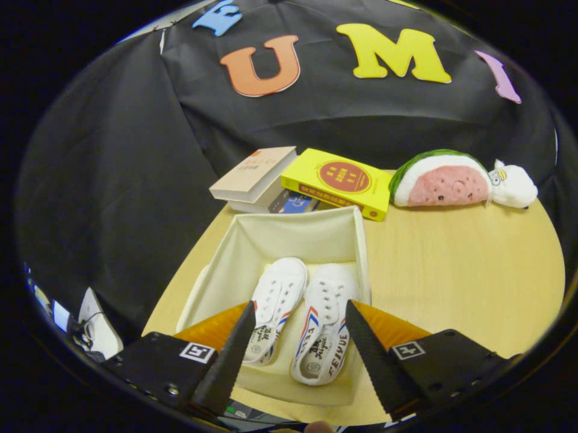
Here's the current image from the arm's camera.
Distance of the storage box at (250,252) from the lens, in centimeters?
33.0 centimeters
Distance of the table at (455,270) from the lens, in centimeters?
25.5 centimeters
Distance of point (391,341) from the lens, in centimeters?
7.1 centimeters
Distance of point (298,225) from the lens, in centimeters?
27.9 centimeters
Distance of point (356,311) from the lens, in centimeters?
12.2 centimeters
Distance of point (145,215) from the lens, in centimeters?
67.9 centimeters
